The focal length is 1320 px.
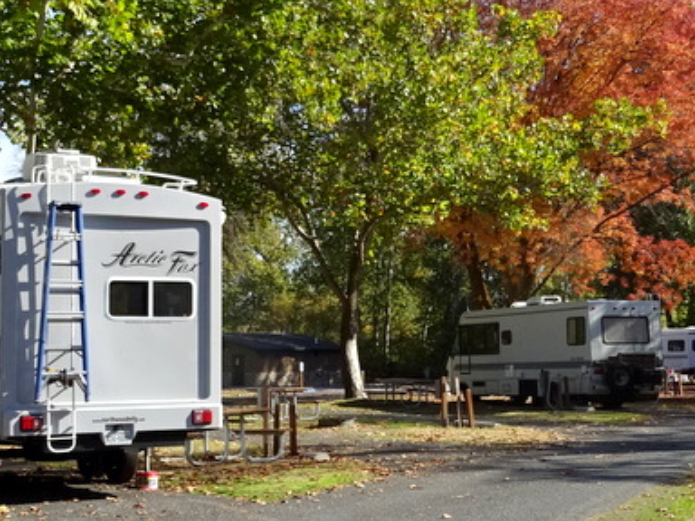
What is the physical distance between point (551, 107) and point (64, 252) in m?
21.2

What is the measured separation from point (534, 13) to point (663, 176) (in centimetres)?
781

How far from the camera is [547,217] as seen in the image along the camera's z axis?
104 feet

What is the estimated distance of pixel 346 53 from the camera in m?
23.5

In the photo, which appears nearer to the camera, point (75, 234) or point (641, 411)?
point (75, 234)

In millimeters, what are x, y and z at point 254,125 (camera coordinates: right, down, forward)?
(-1828, -2651, 26015)

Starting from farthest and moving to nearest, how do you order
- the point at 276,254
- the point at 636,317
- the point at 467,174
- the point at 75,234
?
the point at 276,254 → the point at 636,317 → the point at 467,174 → the point at 75,234

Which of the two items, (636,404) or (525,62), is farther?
(636,404)

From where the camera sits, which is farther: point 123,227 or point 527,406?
point 527,406

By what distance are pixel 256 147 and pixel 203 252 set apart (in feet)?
43.3

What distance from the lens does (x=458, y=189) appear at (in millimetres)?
26776

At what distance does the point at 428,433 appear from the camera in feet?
76.3

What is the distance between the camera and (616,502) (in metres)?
13.4

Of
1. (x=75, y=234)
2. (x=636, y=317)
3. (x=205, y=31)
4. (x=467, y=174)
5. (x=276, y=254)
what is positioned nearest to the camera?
(x=75, y=234)

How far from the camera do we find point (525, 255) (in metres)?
35.1

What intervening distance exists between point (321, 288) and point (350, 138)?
54.7m

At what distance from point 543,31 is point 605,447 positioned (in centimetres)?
1008

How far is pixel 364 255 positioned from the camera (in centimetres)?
3152

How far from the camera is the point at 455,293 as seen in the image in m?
56.1

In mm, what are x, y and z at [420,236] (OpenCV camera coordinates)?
(2106, -704, 37976)

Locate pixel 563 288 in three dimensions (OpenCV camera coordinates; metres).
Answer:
(7.83, 1.02, 47.81)

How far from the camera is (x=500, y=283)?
49.7 metres

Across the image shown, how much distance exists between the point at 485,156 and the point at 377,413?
6.66m
